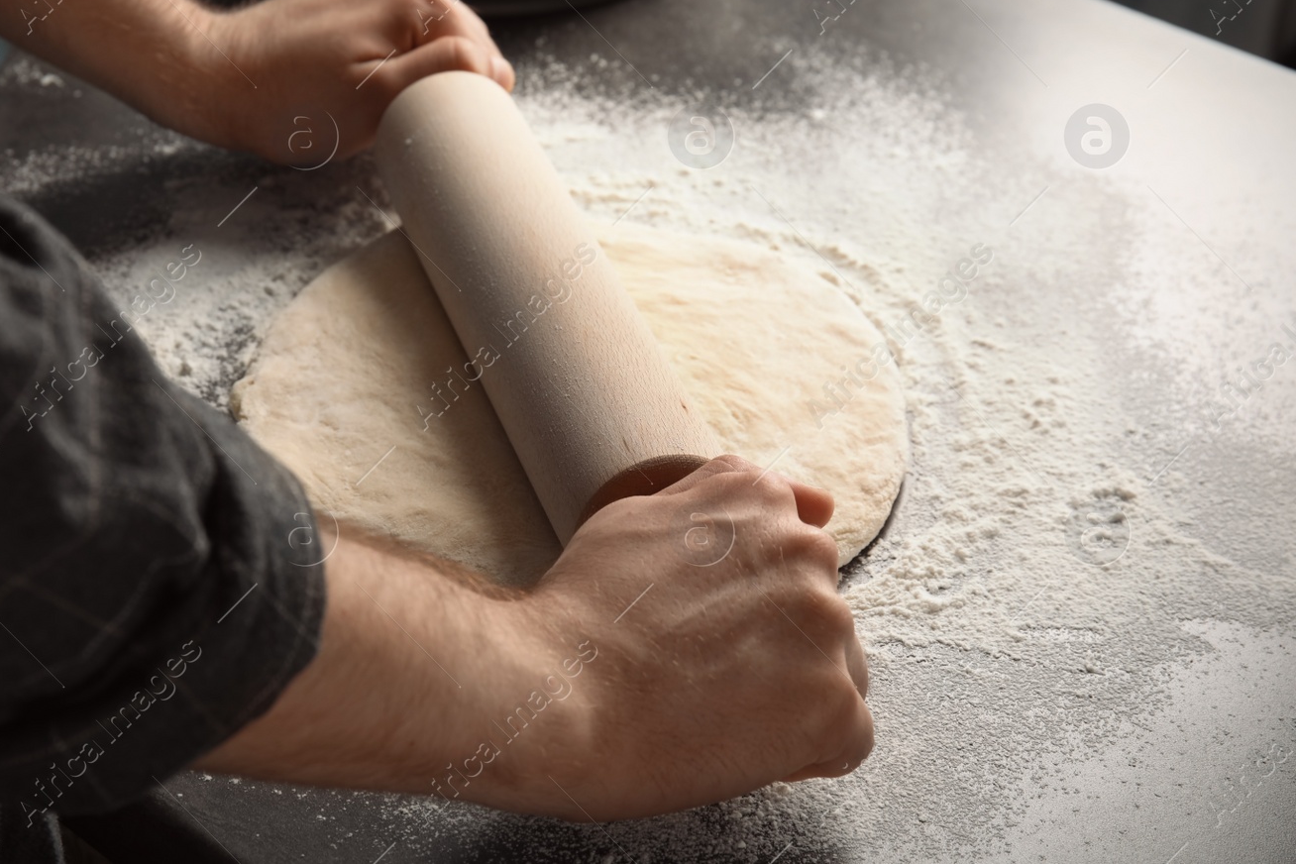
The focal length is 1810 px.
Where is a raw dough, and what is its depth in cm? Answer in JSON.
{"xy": [464, 454], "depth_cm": 71.8}
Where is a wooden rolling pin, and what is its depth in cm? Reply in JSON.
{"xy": [535, 303], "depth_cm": 71.1}
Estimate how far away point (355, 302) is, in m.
0.777
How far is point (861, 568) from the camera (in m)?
0.698
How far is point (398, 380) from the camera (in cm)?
74.5
